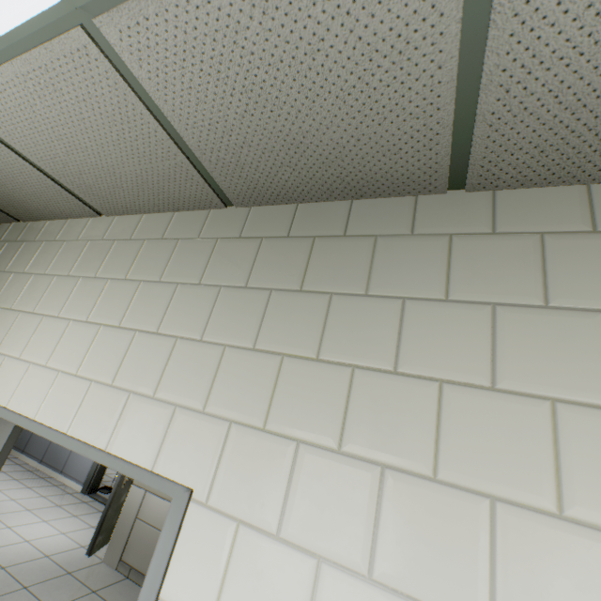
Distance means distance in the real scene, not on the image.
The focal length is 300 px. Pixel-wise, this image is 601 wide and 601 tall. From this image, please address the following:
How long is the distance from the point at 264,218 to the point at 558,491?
1.31 m

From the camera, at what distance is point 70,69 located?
3.30ft

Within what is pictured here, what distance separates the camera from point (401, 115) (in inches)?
34.8

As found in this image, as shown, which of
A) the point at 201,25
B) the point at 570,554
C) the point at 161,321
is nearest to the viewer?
the point at 570,554

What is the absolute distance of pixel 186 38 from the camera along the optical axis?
32.9 inches

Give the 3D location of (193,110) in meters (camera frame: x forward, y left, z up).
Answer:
(1.04, 0.37, 0.66)

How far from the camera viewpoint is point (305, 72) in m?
0.84

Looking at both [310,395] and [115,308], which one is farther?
[115,308]

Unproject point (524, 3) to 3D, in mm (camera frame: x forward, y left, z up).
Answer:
(617, -460, 610)

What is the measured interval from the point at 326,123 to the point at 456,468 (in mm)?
1055

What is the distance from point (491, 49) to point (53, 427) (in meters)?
1.96

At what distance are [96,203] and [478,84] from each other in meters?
1.95

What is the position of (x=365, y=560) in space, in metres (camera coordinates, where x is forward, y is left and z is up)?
(0.73, -0.16, -0.63)

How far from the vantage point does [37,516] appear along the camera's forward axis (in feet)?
16.0

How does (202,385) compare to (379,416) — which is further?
(202,385)

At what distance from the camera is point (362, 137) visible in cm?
98

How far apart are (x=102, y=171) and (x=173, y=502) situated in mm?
1498

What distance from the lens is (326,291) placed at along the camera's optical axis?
3.62 ft

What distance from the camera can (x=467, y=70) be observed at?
0.76m

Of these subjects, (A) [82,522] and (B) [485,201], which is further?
(A) [82,522]

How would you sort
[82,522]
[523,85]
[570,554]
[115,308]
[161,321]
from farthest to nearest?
1. [82,522]
2. [115,308]
3. [161,321]
4. [523,85]
5. [570,554]

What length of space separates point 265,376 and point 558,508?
0.81 metres

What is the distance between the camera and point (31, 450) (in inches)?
287
